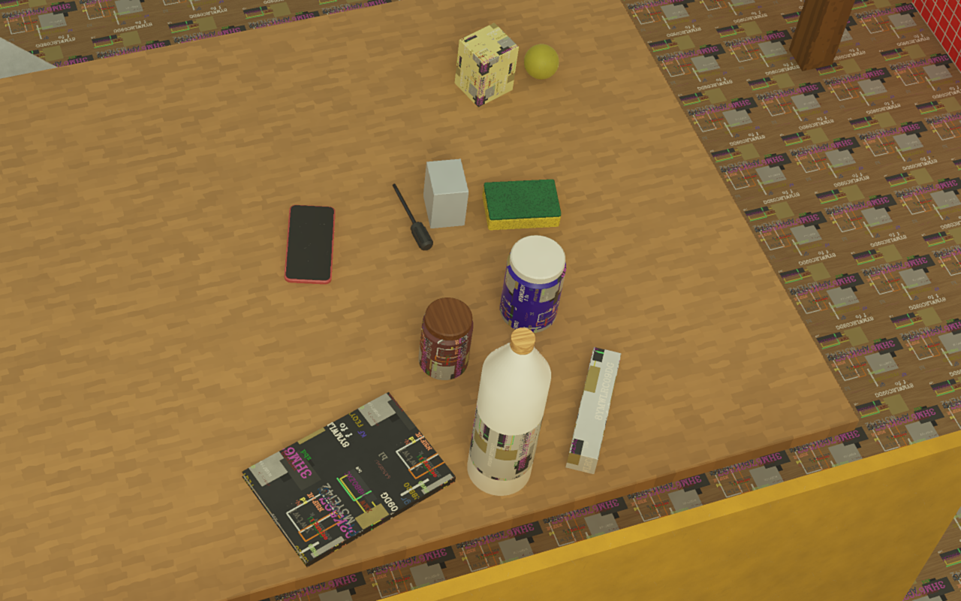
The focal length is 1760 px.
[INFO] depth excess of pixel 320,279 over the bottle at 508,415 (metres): 0.34
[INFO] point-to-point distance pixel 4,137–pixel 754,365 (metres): 1.18
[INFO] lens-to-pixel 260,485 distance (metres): 2.35
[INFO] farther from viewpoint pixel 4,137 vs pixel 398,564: pixel 398,564
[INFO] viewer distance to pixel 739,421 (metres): 2.49
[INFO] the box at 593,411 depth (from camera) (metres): 2.43
